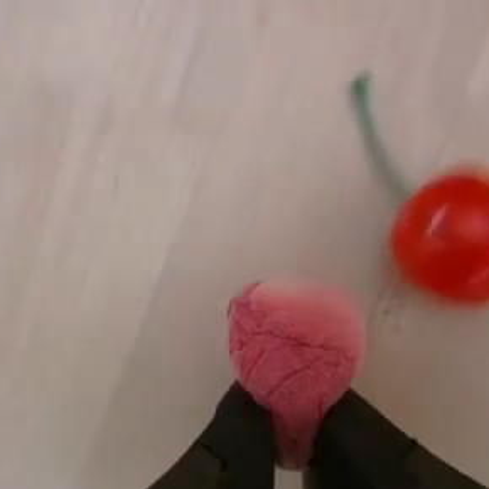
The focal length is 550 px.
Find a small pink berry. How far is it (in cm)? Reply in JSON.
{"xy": [295, 344], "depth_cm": 9.1}
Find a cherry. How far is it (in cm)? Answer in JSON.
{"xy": [459, 236], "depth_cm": 9.5}
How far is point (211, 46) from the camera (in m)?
0.12
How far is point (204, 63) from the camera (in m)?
0.12
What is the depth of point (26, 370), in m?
0.12
